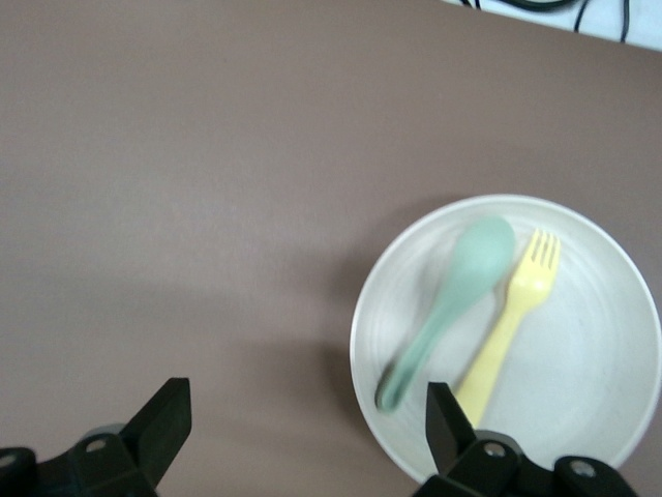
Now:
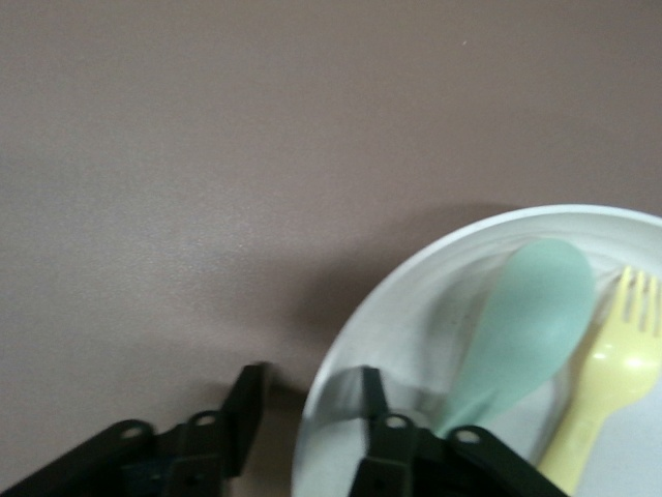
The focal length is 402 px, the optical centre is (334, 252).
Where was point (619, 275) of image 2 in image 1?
[531, 234]
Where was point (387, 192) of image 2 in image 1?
[396, 189]
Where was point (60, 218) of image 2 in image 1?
[207, 210]
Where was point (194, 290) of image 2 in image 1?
[286, 249]
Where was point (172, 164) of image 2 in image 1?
[270, 176]
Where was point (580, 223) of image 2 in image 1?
[506, 205]
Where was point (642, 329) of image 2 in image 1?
[543, 264]
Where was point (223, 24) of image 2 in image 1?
[296, 90]
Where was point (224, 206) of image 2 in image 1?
[301, 200]
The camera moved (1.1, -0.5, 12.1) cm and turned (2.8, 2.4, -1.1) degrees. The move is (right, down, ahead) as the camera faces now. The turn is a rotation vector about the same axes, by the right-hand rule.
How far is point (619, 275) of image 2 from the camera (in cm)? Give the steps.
Same point in image 1: (531, 234)
Lens distortion: small
With the camera's turn undone = (531, 234) rotated by (-2.8, -2.4, 1.1) degrees = (510, 257)
Parallax in x = 510 - 619 = -109 px
Pixels from centre = 510 - 334 = 176 px
Depth = (focal length * move right - pixels from centre * move ahead) / parallax = (402 * 1.1 - 176 * 12.1) / (-109) = (442.2 - 2129.6) / (-109) = -1687.4 / (-109) = 15.5 cm
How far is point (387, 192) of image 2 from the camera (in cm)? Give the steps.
Same point in image 1: (396, 189)
Lens distortion: small
With the camera's turn undone = (396, 189) rotated by (-2.8, -2.4, 1.1) degrees = (380, 210)
Parallax in y = 210 - 192 = 18 px
Pixels from centre = 210 - 252 = -42 px
Depth = (focal length * move down - pixels from centre * move ahead) / parallax = (402 * (-0.5) - (-42) * 12.1) / 18 = (-201 - (-508.2)) / 18 = 307.2 / 18 = 17.1 cm
